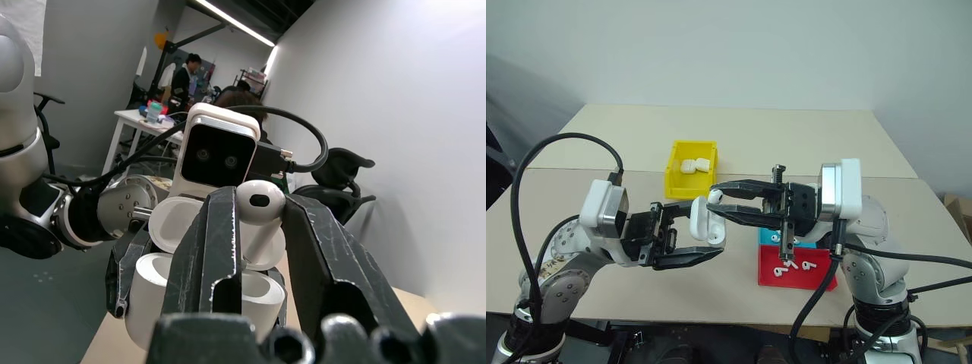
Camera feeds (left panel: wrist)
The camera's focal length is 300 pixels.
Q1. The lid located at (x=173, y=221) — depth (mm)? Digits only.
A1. 144

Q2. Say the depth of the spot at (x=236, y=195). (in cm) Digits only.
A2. 9.8

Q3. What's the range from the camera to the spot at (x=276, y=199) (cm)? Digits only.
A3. 10.0

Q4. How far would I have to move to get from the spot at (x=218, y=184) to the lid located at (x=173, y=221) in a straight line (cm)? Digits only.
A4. 4.1

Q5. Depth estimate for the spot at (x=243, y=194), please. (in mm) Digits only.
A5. 100

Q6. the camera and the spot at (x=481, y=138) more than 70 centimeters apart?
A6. Yes

